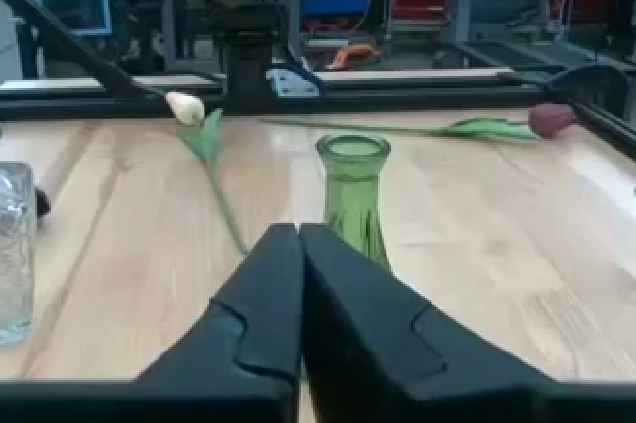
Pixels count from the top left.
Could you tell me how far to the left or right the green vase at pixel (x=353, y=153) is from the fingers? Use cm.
4.4cm to the right

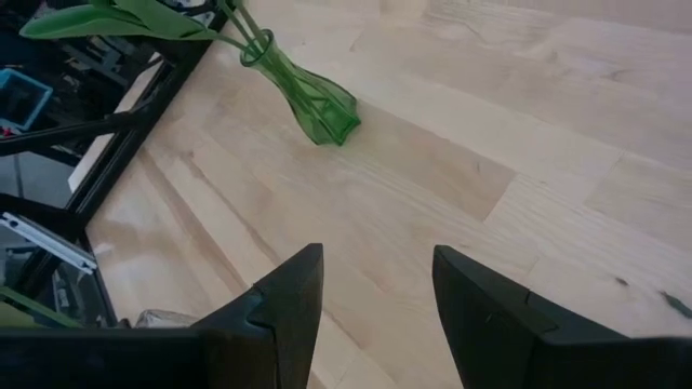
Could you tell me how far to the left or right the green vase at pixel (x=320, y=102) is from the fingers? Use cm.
3.6cm to the left

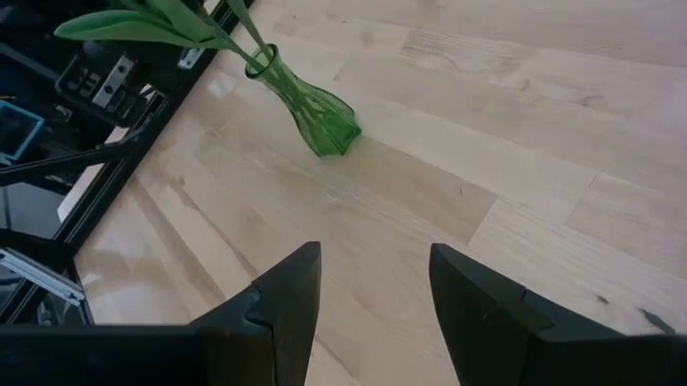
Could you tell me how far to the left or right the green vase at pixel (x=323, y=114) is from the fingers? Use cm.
3.1cm to the left

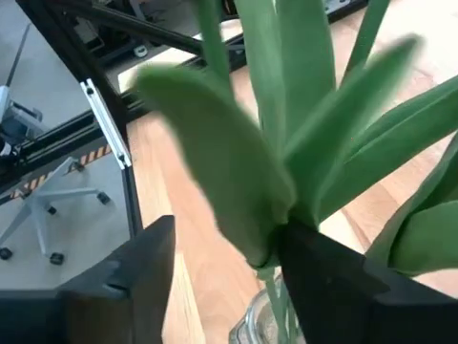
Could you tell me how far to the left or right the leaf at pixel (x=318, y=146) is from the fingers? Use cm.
2.5cm to the right

